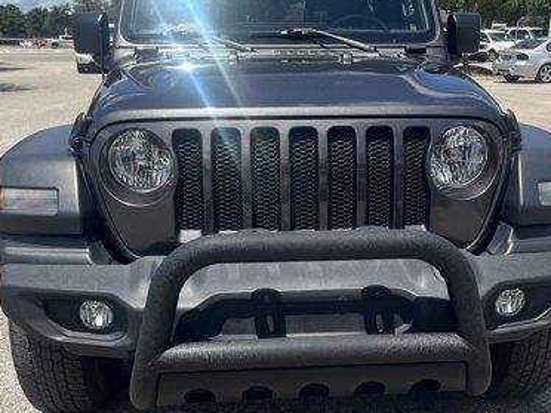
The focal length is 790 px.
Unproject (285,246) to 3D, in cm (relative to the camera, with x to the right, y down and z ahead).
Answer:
(3, 12, 232)

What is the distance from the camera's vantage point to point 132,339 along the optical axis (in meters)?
2.49

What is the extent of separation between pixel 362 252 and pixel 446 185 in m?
0.57

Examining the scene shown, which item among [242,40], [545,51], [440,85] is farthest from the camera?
[545,51]

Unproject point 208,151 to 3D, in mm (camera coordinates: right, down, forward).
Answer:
(-223, -181, 2653)

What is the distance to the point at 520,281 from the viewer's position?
255 cm

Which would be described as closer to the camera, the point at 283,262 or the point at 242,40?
the point at 283,262

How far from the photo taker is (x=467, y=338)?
2.41 meters

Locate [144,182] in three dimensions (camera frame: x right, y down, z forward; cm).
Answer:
(-44, -8, 271)

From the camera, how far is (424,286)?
250 cm

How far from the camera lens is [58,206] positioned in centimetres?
270

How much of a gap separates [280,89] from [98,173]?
702 millimetres

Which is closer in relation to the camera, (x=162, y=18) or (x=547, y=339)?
(x=547, y=339)

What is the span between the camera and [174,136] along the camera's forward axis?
266 cm

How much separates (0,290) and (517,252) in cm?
174

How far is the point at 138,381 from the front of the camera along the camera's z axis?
2436 mm

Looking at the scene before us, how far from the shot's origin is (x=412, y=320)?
98.1 inches

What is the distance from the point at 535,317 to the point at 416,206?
553 millimetres

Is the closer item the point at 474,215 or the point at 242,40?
the point at 474,215

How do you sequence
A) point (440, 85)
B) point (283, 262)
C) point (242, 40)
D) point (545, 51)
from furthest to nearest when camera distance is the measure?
point (545, 51)
point (242, 40)
point (440, 85)
point (283, 262)

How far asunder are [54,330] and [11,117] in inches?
494

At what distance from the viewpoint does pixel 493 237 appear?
9.13ft

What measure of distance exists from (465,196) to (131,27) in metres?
2.10
